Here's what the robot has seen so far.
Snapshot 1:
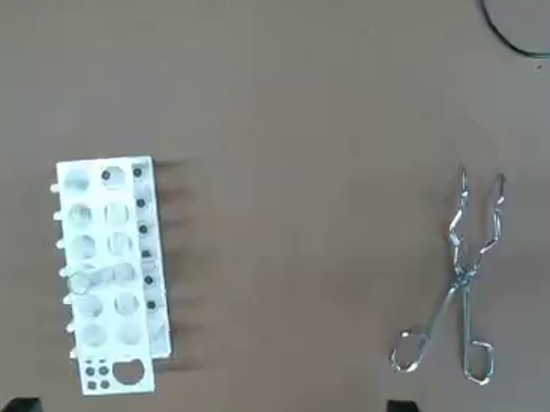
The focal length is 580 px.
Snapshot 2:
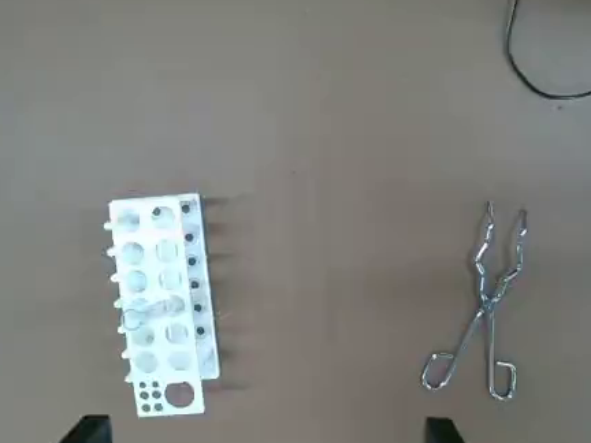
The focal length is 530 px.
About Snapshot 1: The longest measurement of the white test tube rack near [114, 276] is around 0.221 metres.
